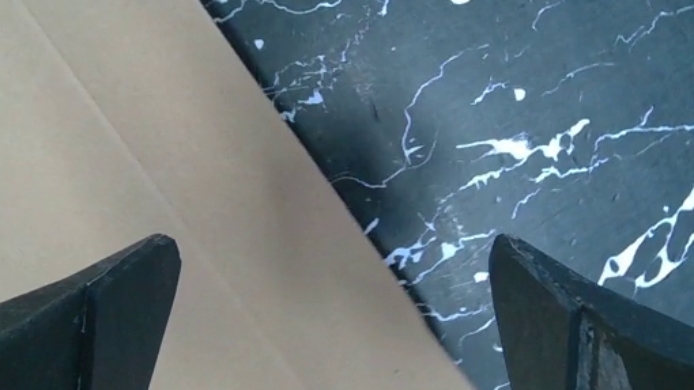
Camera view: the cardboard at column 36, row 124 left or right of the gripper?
I'd say left.
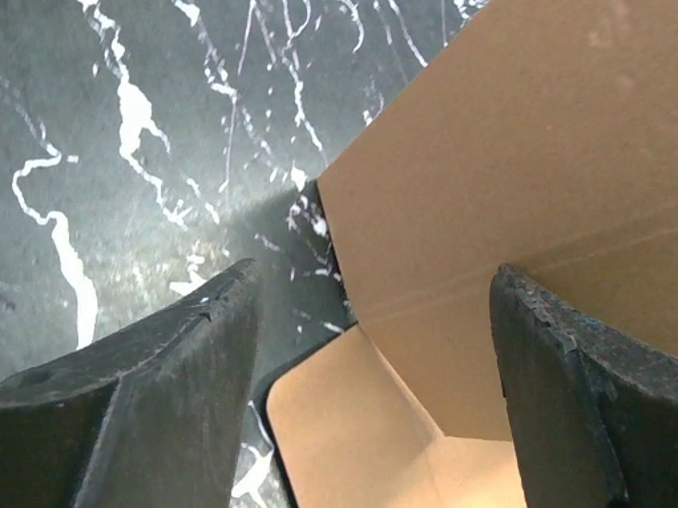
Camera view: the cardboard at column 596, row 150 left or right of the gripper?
I'd say right.
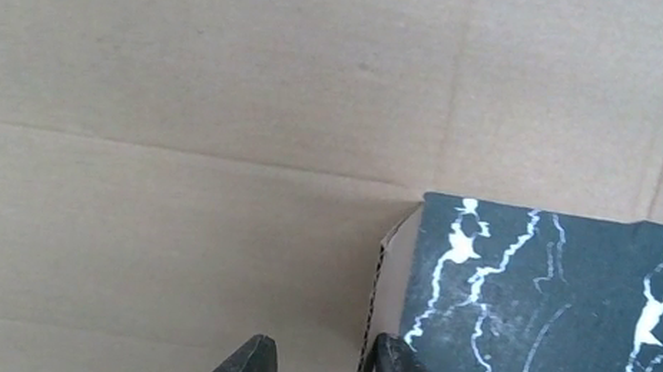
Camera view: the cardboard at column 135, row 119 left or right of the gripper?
I'd say left.
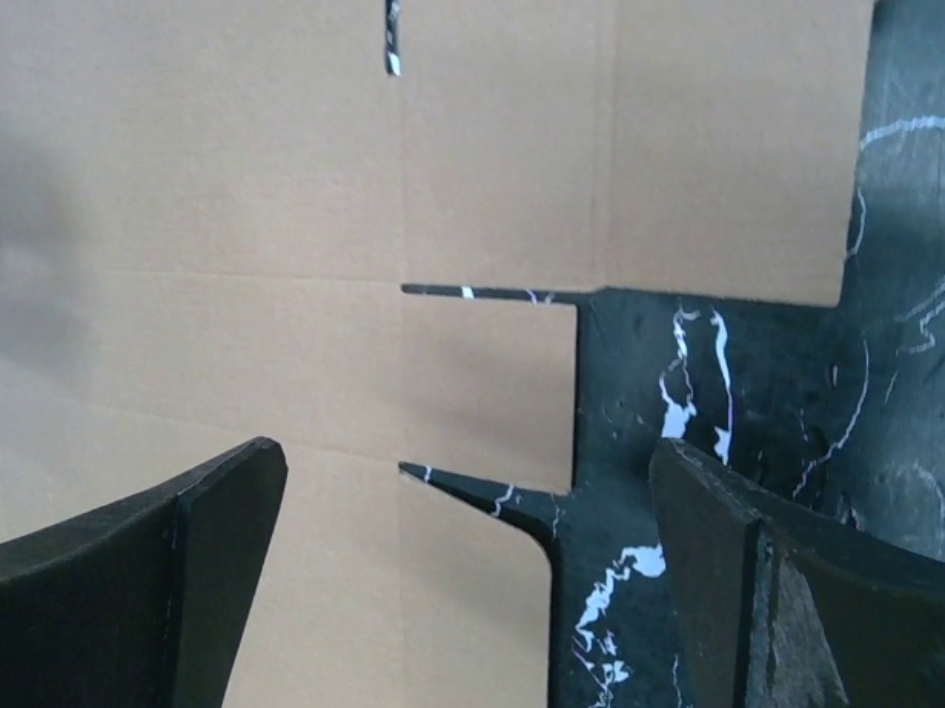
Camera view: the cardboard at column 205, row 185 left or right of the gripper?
I'd say left.
